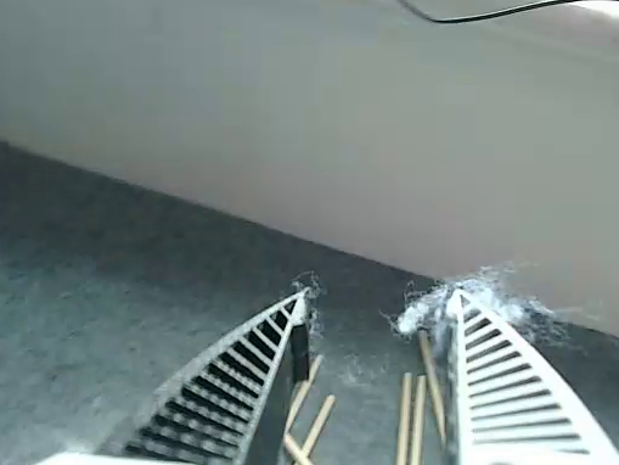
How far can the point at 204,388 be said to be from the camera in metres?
0.102

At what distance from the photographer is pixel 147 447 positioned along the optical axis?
0.283ft

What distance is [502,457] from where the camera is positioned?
0.249ft

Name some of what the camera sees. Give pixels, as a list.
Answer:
- loose chopsticks (416, 446)
- pale wall (314, 112)

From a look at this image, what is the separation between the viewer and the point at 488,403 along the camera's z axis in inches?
3.58

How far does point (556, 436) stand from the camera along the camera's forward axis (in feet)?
0.272
